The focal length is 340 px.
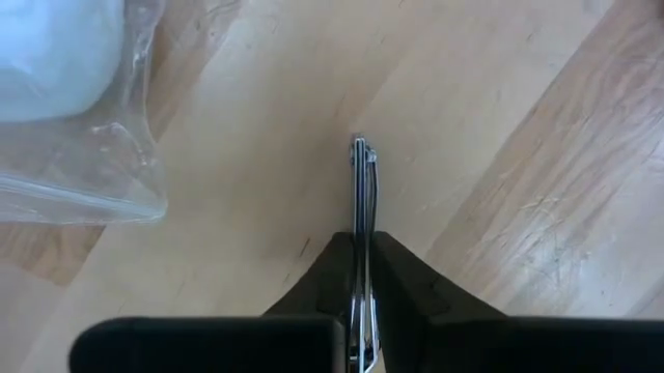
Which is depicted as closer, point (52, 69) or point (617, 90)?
point (52, 69)

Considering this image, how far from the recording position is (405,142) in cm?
10.1

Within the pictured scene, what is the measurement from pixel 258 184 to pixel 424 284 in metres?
0.054

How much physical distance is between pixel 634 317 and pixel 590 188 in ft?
0.204

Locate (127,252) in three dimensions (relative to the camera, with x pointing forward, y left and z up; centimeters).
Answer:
(9.9, 6.1, -1.9)

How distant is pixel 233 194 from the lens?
0.324ft

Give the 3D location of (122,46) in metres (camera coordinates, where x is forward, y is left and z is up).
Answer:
(0.085, 0.054, 0.037)

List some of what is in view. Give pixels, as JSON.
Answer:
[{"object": "white-and-clear packet", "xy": [62, 115]}]

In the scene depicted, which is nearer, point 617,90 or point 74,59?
point 74,59

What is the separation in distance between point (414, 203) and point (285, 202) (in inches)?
1.59

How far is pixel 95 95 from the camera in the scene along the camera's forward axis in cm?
8.7

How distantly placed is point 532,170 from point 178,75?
11.0 centimetres

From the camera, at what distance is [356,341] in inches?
4.21

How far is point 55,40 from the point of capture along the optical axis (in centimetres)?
8.1

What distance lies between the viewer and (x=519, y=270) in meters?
0.118

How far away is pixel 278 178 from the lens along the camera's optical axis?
99 mm

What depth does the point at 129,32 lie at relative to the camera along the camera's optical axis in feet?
0.276
